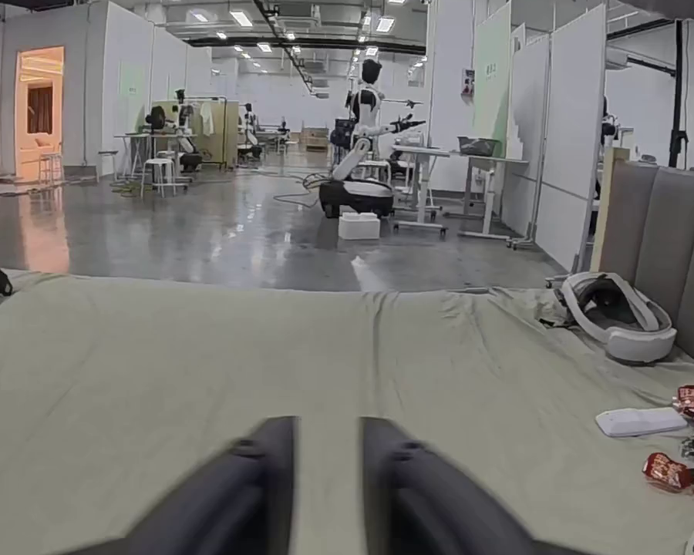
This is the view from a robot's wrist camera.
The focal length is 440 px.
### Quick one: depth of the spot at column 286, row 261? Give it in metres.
It's roughly 2.953 m from the lens.

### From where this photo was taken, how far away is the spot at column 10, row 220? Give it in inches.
Approximately 143.4 in.

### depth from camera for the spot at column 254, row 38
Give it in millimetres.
The spot at column 254, row 38 sits about 6370 mm away.

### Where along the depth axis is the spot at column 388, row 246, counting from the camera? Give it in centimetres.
Roughly 341.2 cm from the viewpoint.

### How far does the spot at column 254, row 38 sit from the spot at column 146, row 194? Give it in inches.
Around 131.6 in, point to point.

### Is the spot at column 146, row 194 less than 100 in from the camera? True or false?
false

